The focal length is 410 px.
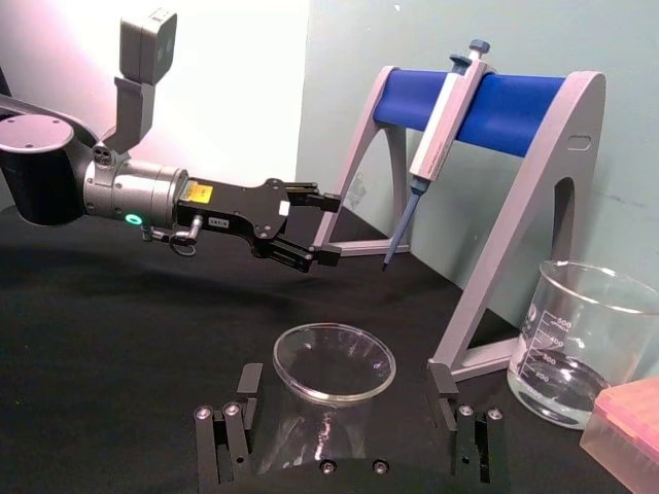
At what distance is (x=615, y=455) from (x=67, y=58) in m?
1.10

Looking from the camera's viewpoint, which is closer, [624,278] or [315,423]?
[315,423]

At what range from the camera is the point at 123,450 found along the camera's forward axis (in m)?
0.27

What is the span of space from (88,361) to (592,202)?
0.48 meters

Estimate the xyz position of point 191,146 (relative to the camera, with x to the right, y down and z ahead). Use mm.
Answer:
(-338, -251, 1007)

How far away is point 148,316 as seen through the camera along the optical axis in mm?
407

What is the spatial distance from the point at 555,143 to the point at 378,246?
1.165 feet

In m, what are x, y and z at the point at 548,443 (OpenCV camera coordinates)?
(0.174, 0.154, 0.315)

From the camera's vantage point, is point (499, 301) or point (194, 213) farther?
point (499, 301)

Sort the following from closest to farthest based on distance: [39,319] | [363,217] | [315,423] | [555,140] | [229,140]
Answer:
[315,423] → [555,140] → [39,319] → [363,217] → [229,140]

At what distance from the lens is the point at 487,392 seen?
0.36 m

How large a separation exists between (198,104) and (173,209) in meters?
0.72

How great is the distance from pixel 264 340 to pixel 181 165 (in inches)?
29.77

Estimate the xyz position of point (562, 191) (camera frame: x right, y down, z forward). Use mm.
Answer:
(204, -48, 348)

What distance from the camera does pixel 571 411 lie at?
32.5 centimetres

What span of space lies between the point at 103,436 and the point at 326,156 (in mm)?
753

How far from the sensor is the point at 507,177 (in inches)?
19.03

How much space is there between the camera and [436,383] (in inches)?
5.91

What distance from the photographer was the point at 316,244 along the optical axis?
1.938 feet

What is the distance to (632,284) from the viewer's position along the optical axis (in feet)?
1.10

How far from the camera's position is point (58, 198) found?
0.34 meters

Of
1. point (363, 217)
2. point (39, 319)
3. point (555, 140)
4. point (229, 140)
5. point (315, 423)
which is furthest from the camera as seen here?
point (229, 140)

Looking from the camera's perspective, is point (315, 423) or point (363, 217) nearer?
point (315, 423)
